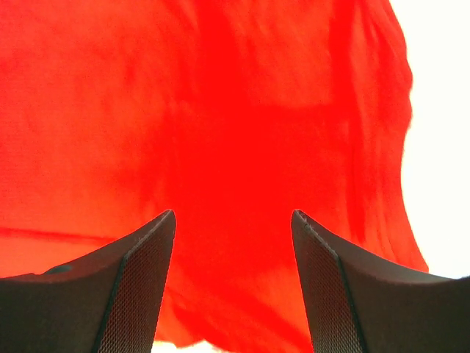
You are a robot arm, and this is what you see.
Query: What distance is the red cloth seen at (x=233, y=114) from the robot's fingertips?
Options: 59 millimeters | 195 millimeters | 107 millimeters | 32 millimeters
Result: 107 millimeters
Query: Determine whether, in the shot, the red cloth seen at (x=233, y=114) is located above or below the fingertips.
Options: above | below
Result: above
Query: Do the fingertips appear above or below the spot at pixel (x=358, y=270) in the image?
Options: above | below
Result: above
